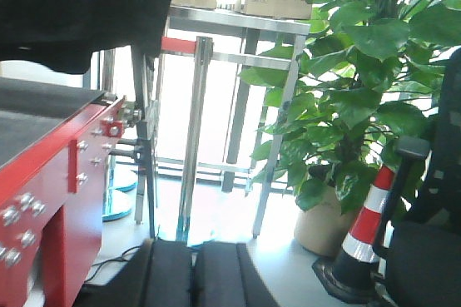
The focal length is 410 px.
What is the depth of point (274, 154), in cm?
173.6
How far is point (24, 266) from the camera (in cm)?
47.0
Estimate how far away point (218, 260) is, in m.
0.101
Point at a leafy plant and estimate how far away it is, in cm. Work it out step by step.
Position in the image: (373, 64)
Edge pixels: (300, 73), (431, 124)
Span in the image = √((431 − 300)² + (124 − 73)²) = 141 px
True span ≈ 47.9 cm
Depth = focal length × true span / span in the image = 410 × 47.9 / 141 = 139.3 cm
